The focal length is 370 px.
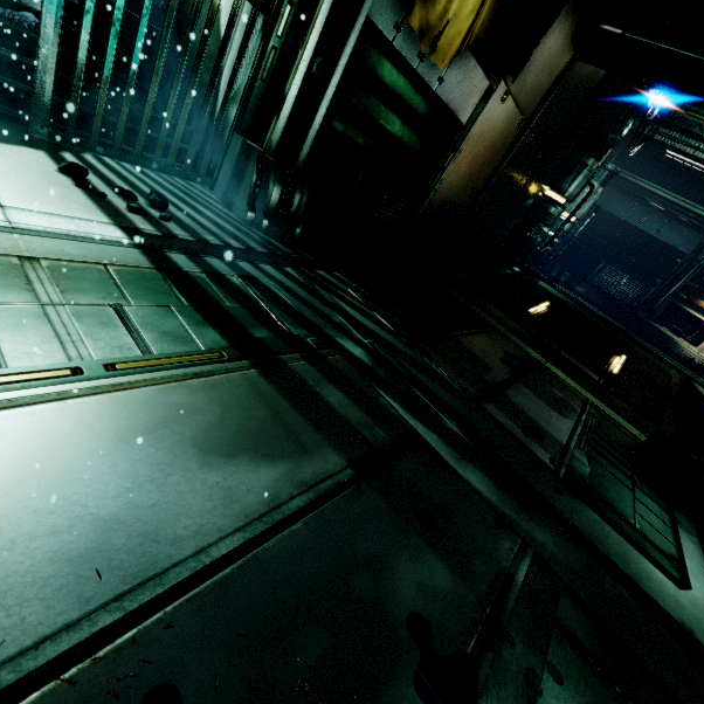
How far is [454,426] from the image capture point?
2.34 m

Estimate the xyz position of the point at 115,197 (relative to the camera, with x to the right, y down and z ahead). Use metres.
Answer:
(-1.57, -1.02, 2.43)

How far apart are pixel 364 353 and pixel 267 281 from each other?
855 millimetres

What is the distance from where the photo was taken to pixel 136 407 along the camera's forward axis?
1.26m

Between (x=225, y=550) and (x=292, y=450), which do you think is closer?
(x=225, y=550)

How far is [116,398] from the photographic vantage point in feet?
4.09

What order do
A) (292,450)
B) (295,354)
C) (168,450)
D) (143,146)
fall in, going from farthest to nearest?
(143,146) > (295,354) > (292,450) > (168,450)

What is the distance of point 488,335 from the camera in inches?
182

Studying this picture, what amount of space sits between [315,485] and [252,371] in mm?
621

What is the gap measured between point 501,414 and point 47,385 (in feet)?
8.87

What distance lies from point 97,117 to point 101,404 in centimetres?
257

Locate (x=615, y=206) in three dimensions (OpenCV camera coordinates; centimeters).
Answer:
(828, -458, 1190)

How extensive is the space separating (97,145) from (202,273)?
5.13 feet

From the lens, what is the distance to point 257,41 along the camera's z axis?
3.06 metres

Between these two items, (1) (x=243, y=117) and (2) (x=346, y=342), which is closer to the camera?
(2) (x=346, y=342)

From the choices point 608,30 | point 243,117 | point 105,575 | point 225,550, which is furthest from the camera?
point 608,30

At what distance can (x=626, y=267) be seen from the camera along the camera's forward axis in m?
12.0

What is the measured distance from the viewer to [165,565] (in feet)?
3.10

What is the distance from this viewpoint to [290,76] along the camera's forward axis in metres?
3.03

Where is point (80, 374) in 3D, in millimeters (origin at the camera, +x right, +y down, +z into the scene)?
(-919, 77, 1245)

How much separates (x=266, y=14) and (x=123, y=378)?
126 inches

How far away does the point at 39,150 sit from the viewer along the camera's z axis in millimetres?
2402

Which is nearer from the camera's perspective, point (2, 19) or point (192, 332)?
point (192, 332)
